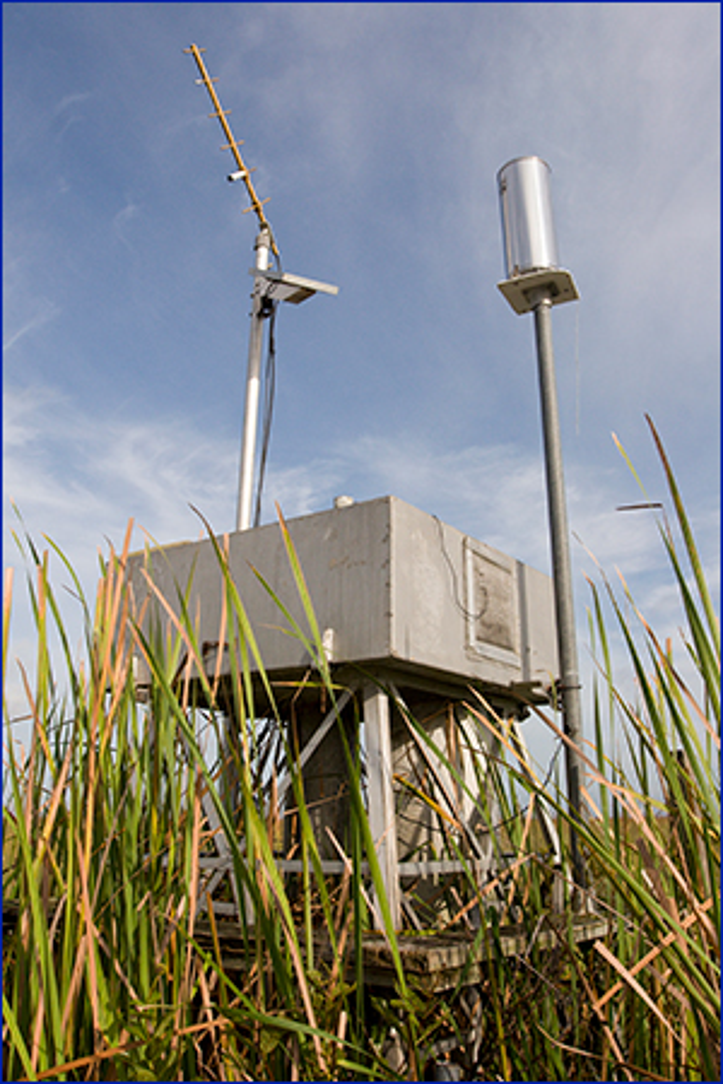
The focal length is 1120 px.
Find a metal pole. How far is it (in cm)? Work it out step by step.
Location: (562, 574)
Opposite edges: (543, 290), (582, 887)
Size in pixels = √((582 - 543)² + (887 - 290)²) = 598 px
True size ≈ 215.1 cm
Depth = focal length × true size / size in pixels = 1120 × 215.1 / 598 = 402.9 cm
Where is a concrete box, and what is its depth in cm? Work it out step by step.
Location: (372, 598)
Opposite edges: (131, 560), (550, 622)
Size in pixels = √((550 - 131)² + (622 - 560)²) = 424 px
True size ≈ 154.7 cm
Depth = focal length × true size / size in pixels = 1120 × 154.7 / 424 = 408.6 cm
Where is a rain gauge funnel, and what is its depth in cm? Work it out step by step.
Location: (531, 237)
Opposite edges: (519, 160), (531, 309)
Size in pixels = √((531 - 519)² + (309 - 160)²) = 149 px
True size ≈ 60.0 cm
Depth = focal length × true size / size in pixels = 1120 × 60.0 / 149 = 451.0 cm
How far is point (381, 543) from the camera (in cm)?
392.2
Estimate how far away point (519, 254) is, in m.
4.456
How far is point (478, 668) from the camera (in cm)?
424.7
